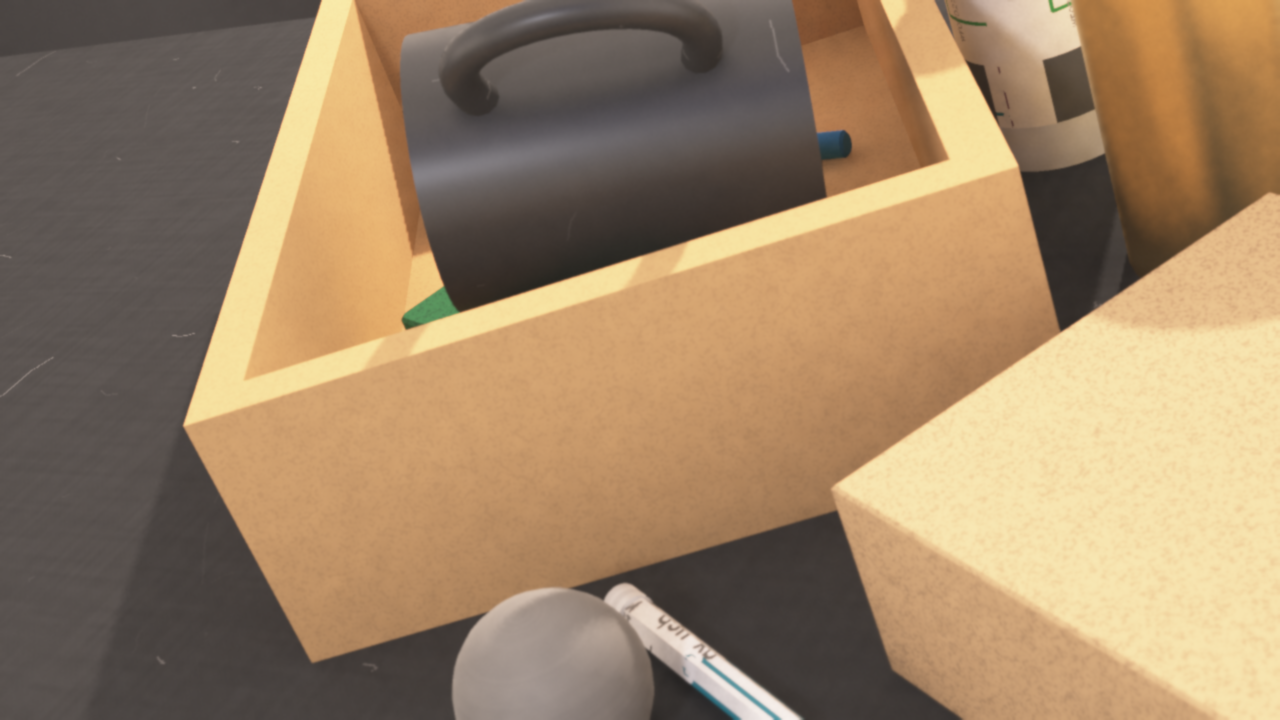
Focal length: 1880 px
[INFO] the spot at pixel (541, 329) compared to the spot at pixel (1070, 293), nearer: The spot at pixel (541, 329).
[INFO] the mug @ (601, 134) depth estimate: 46.5 centimetres.
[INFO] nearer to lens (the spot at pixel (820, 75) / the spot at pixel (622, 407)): The spot at pixel (622, 407).
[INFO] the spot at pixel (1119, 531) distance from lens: 33.8 centimetres.
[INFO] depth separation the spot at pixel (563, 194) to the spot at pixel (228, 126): 37.7 centimetres.
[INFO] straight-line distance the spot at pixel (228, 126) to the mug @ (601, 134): 42.2 centimetres.
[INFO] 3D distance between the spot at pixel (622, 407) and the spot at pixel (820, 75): 26.7 centimetres.
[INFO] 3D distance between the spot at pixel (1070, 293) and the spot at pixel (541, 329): 15.8 centimetres.
